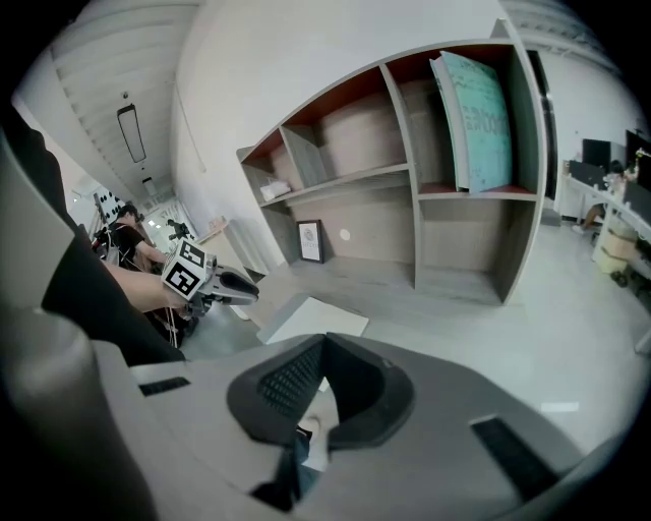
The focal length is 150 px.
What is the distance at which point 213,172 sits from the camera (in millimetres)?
1049

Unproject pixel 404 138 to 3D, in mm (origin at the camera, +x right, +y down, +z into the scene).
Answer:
(147, -224, 226)

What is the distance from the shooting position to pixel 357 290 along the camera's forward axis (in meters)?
0.498

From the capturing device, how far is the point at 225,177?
962mm

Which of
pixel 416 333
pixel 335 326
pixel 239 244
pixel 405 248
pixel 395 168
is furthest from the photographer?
pixel 239 244

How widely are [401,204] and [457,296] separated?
31.2 centimetres

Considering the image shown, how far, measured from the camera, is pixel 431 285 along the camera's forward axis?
40.5cm

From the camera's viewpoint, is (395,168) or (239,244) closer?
(395,168)

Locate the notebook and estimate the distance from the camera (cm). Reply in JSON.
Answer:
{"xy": [310, 319], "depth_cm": 45.3}

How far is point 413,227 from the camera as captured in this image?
1.455 feet

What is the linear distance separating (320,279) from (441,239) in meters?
0.453

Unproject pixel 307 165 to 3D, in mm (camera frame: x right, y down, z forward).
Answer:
(-57, -296, 443)

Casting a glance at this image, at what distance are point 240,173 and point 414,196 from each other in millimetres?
978

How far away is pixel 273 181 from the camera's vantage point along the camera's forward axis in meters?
0.633

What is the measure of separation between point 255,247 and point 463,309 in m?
1.406

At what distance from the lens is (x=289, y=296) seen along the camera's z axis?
1.916 ft

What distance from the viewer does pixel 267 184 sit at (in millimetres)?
648
